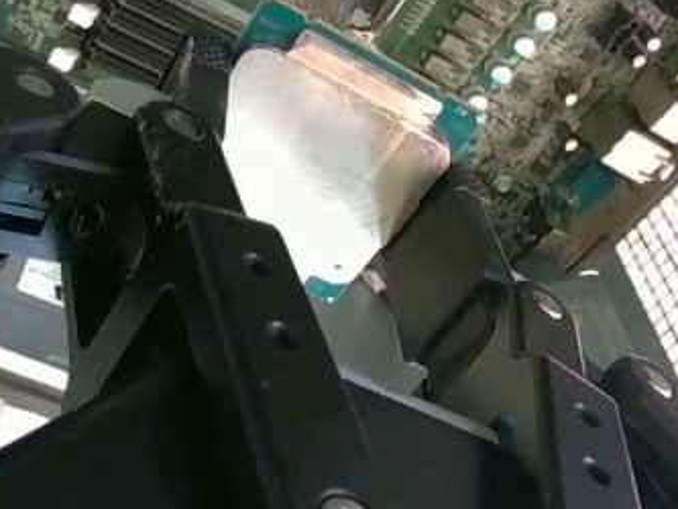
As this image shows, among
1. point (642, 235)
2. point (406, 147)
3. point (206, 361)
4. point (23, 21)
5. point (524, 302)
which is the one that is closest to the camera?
point (206, 361)

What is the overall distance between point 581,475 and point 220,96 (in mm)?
74

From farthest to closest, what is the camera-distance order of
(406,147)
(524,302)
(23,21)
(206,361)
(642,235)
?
(642,235) > (23,21) > (406,147) > (524,302) > (206,361)

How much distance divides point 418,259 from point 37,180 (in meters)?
0.071

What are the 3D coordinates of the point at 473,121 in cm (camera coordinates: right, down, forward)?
(2.3, -2.3, 14.2)

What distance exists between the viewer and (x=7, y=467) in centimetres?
6.2

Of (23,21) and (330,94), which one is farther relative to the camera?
(23,21)

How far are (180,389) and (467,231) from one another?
7.2 centimetres

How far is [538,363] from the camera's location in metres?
0.104

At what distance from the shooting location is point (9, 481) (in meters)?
0.061

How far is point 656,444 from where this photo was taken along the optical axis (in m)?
0.111

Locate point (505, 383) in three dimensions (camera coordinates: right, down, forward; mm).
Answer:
(21, 16, 107)

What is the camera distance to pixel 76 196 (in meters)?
0.102

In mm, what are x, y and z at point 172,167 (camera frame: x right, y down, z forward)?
(-21, -11, 98)

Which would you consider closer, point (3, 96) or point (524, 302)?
point (3, 96)

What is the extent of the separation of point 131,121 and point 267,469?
6.1 centimetres

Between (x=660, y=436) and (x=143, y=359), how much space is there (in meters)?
0.068

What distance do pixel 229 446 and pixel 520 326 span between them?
2.28 inches

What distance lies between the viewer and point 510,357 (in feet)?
0.363

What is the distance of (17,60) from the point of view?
10.0 centimetres

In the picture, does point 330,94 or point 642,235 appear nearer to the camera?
point 330,94

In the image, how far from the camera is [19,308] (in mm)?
222

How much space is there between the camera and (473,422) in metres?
0.100
